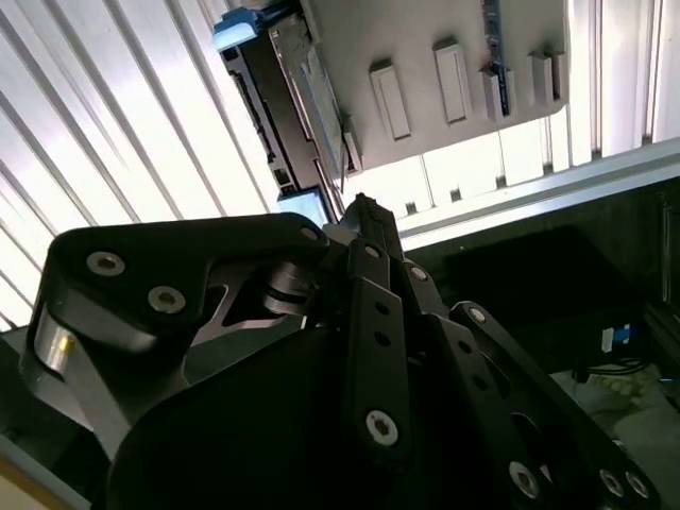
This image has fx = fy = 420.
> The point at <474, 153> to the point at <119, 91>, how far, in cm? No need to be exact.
28 centimetres or so.
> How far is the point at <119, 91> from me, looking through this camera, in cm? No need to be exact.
It's 32 centimetres away.
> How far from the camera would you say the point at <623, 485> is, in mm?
Looks like 81 millimetres.
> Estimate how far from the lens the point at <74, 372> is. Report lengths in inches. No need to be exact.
It's 3 inches away.
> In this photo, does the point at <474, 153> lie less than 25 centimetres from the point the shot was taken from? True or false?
false
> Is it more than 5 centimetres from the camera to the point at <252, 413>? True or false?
true
